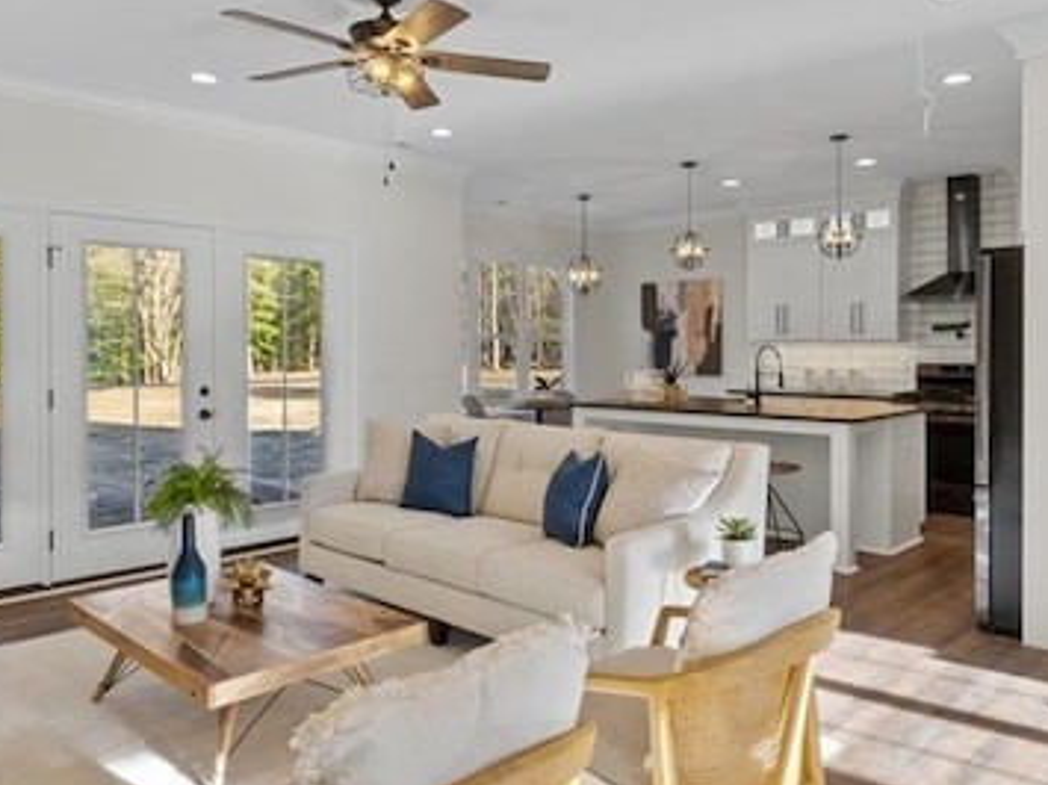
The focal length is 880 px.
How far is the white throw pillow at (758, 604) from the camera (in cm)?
187.2
